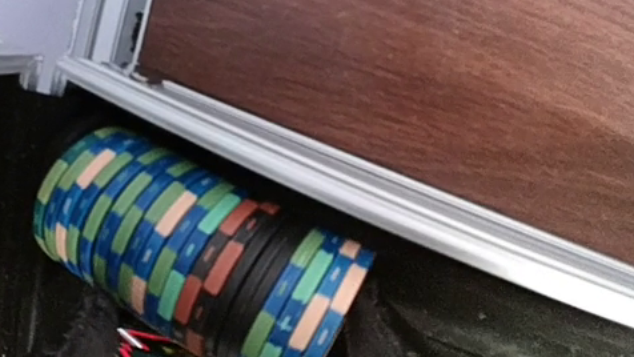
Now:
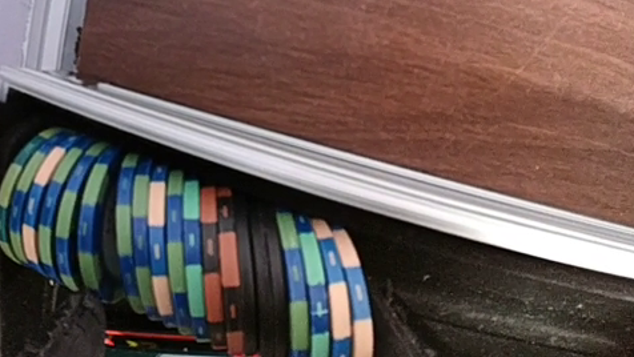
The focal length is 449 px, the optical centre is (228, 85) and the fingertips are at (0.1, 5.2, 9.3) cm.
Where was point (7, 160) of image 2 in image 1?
[55, 156]
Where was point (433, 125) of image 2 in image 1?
[512, 164]
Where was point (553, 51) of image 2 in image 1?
out of view
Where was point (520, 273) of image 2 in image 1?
[563, 320]
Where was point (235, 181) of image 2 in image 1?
[293, 199]
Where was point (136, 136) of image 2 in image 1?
[196, 145]
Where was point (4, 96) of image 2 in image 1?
[61, 90]
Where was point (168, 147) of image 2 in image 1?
[226, 159]
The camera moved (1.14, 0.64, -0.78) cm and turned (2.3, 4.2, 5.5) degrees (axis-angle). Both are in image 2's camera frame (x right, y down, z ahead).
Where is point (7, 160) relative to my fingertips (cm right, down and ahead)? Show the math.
Match in image 1: (55, 156)
Lens distortion: significant, but it mostly cancels in the depth
Without the rotation = (55, 156) rotated by (-2.3, -4.2, -5.5) degrees = (23, 196)
Parallax in y = 196 - 160 = 36 px
Pixels from centre = 196 - 85 = 111 px
Depth = (focal length × move down - pixels from centre × move ahead) / parallax = (449 × 0.64 - 111 × (-0.78)) / 36 = (287.36 - (-86.58)) / 36 = 373.94 / 36 = 10.4 cm
Right of the camera ≈ -5.7 cm
Down from the camera ≈ 1.9 cm
From the fingertips = (right, down, depth) - fingertips = (-5.7, 1.9, 10.4) - (0.1, 5.2, 9.3) = (-5.8, -3.3, 1.1) cm
Is that point where the fingertips would close? no
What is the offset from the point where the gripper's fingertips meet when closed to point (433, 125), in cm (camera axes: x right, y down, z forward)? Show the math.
Match in image 1: (512, 164)
Lens distortion: too large to triangulate
Depth ≈ 10.2 cm
Right of the camera ≈ 5.0 cm
Down from the camera ≈ 1.0 cm
From the fingertips = (right, down, depth) - fingertips = (5.0, 1.0, 10.2) - (0.1, 5.2, 9.3) = (4.9, -4.2, 0.9) cm
Is that point where the fingertips would close? no
